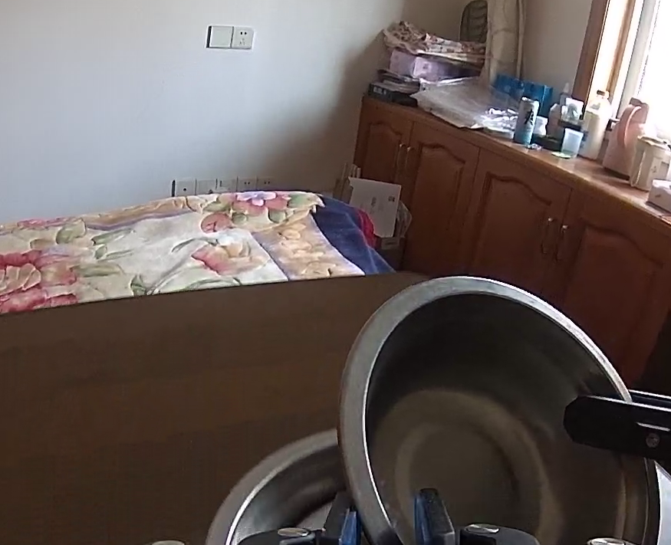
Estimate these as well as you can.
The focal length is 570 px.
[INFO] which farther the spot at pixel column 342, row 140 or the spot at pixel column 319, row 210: The spot at pixel column 342, row 140
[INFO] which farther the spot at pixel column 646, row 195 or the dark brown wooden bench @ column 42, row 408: The spot at pixel column 646, row 195
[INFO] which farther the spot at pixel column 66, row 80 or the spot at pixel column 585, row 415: The spot at pixel column 66, row 80
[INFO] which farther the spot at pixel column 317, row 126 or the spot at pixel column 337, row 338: The spot at pixel column 317, row 126
